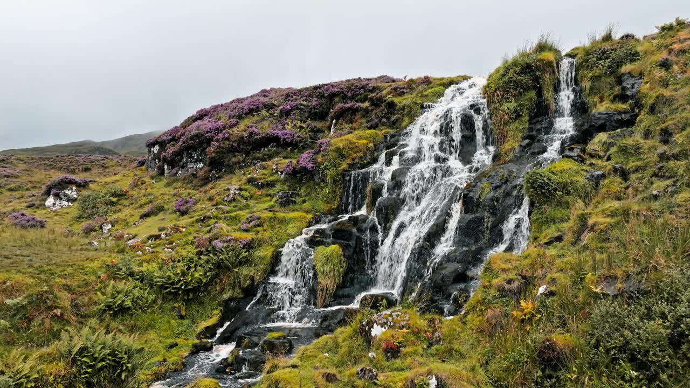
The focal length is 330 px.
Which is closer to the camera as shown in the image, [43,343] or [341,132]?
[43,343]

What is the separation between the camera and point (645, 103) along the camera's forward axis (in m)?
12.3

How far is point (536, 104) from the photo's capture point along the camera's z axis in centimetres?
1692

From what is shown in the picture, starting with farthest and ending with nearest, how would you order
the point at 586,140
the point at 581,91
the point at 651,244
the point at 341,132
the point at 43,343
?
the point at 341,132 → the point at 581,91 → the point at 586,140 → the point at 43,343 → the point at 651,244

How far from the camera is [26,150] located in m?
78.1

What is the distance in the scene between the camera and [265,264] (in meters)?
14.1

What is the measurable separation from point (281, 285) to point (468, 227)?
7700 mm

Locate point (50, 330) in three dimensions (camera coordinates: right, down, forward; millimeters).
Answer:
(-8918, 4137, 9898)

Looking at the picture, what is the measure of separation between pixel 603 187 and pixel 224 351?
12897mm

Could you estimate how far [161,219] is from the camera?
20422mm

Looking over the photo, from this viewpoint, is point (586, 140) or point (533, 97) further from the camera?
point (533, 97)

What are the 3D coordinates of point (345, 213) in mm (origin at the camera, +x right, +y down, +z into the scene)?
(15, 1060, 18109)

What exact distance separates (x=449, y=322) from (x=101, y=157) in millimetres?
55963

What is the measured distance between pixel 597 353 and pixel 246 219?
15.1m

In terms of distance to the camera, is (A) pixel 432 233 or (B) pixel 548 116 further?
(B) pixel 548 116

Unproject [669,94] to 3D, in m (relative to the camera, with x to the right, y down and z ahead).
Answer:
(11.40, -3.52, 11.50)

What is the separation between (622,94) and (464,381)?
574 inches

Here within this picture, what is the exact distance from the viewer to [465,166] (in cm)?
1647

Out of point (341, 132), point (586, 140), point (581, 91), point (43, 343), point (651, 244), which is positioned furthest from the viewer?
point (341, 132)

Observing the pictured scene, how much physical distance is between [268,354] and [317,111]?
2335 centimetres

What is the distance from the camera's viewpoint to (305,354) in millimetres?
8695

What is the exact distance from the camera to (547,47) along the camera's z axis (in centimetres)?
1850

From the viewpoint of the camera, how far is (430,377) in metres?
6.16
